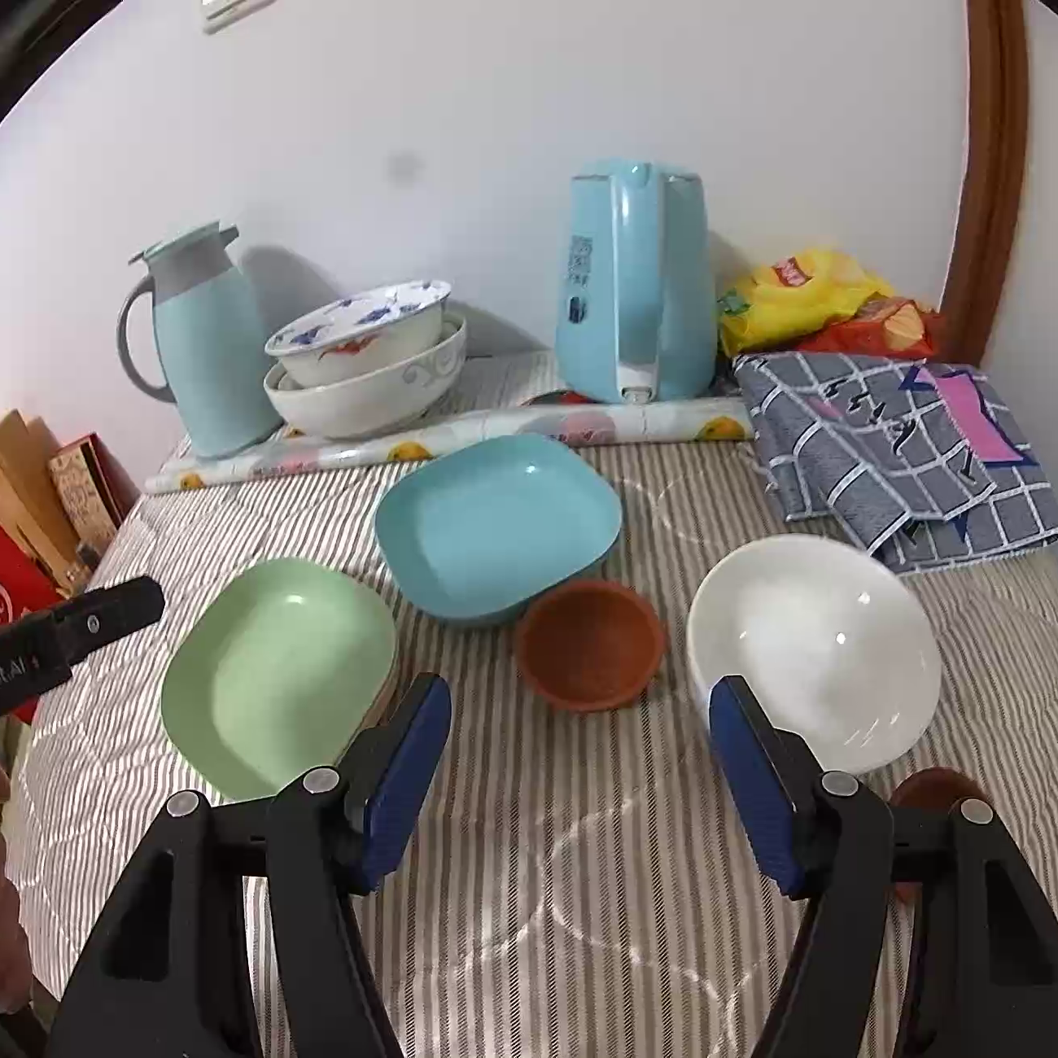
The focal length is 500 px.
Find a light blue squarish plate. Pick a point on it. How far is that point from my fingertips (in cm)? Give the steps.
Where the fingertips would meet: at (584, 693), depth: about 12.9 cm
Light blue squarish plate: at (500, 519), depth: about 32.8 cm
Forward = object depth - fingertip depth = 32.8 - 12.9 = 19.9 cm
Right of the fingertips: about -5.4 cm
Down from the fingertips: about -6.0 cm
Straight-line distance = sqrt(forward^2 + right^2 + down^2) = sqrt(19.9^2 + (-5.4)^2 + (-6.0)^2) = 21.5 cm
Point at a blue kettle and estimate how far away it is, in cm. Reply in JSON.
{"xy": [636, 321], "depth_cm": 30.3}
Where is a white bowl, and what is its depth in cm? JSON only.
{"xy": [835, 648], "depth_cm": 22.8}
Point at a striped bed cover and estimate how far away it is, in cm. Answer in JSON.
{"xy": [577, 898], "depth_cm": 18.1}
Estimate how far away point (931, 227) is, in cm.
38.6
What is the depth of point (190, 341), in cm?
33.2
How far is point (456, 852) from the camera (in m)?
0.196
